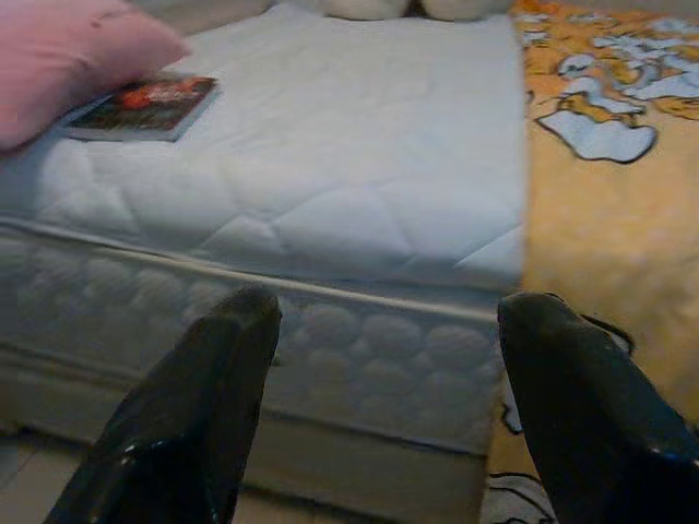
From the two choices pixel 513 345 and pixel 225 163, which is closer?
pixel 513 345

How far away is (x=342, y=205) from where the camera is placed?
17.85 inches

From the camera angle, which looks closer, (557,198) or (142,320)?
(557,198)

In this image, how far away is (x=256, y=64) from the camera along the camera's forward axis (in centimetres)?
83.4

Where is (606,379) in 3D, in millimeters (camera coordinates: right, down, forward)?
(37, 17, 65)

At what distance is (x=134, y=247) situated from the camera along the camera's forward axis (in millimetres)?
498

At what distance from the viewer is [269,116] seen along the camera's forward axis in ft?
2.002

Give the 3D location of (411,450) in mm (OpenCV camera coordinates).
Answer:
(71, 234, 550)

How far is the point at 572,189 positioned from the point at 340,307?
0.843ft

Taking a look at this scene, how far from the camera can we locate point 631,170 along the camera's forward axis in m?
0.443

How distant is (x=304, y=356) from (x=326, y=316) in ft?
0.209

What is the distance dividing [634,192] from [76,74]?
0.653 metres

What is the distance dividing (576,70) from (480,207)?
1.676 feet

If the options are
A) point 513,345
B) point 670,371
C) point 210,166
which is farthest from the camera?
point 210,166

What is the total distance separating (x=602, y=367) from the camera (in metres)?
0.068

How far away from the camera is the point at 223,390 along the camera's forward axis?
0.213 feet

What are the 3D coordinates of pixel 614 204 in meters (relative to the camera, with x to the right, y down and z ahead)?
(0.241, -0.053, 0.408)

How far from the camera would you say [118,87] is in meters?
0.650

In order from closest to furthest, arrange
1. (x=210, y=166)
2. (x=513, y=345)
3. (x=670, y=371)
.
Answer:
(x=513, y=345), (x=670, y=371), (x=210, y=166)

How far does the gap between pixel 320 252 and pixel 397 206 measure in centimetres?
8.9

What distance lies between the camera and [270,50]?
0.931 m

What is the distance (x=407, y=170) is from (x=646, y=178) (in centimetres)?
23.2

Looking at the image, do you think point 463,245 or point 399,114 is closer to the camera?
point 463,245
